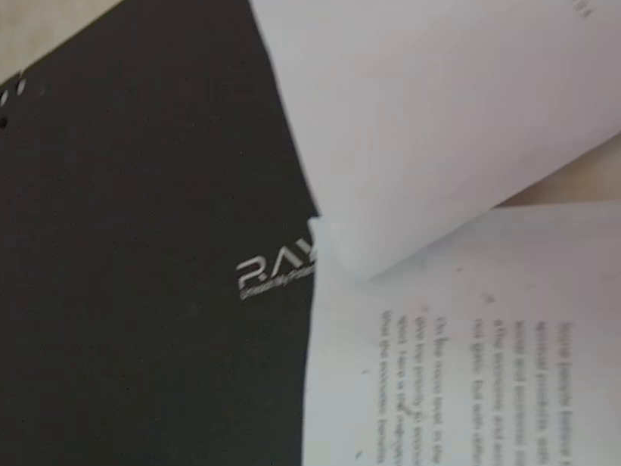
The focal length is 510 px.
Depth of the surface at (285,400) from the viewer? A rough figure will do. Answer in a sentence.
The camera sees the surface at (285,400) at a depth of 19 cm.
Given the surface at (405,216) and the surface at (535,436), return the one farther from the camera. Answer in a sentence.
Given the surface at (405,216) and the surface at (535,436), the farther one from the lens is the surface at (405,216).
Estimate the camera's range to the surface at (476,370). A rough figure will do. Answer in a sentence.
The distance between the lens and the surface at (476,370) is 15 cm.
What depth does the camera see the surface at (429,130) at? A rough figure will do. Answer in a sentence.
The z-distance from the camera to the surface at (429,130) is 17 cm.
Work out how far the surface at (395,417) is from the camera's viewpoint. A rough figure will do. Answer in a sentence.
The distance between the lens and the surface at (395,417) is 16 cm.
